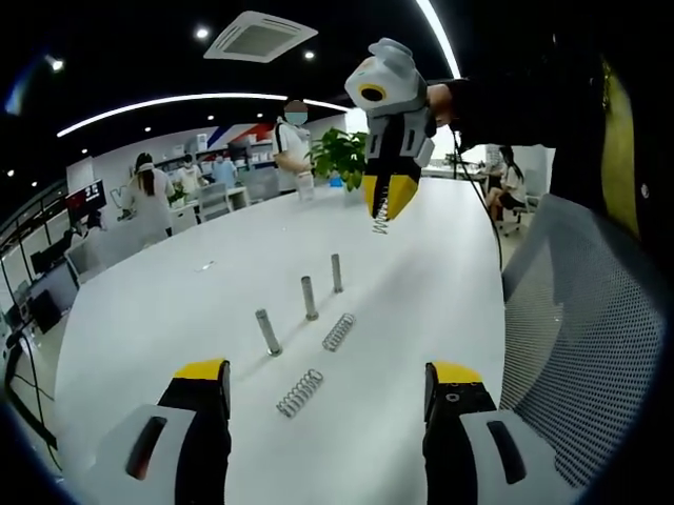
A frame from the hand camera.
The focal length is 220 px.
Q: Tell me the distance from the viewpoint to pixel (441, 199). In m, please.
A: 0.875 m or so.
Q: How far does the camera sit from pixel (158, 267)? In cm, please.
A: Looks like 51.9 cm.
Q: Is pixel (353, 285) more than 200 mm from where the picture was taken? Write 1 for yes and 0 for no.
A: 1
